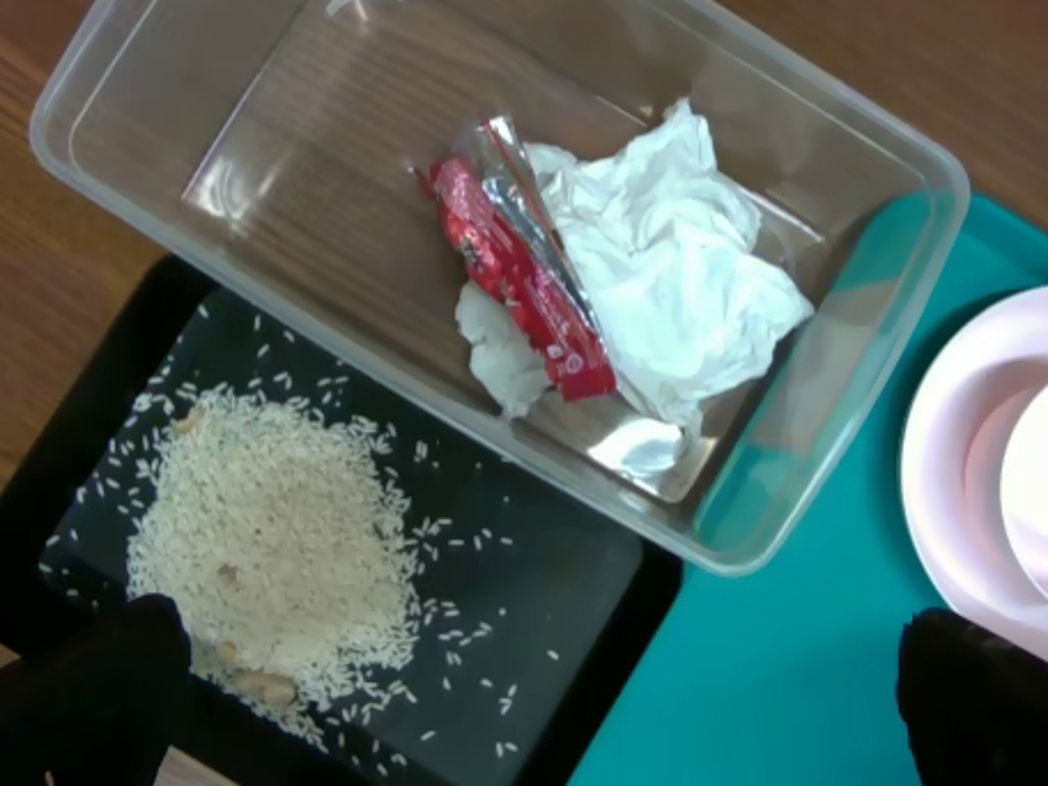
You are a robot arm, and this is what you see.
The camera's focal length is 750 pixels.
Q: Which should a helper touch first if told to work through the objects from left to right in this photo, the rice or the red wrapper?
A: The rice.
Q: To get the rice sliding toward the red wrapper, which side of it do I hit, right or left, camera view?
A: Left.
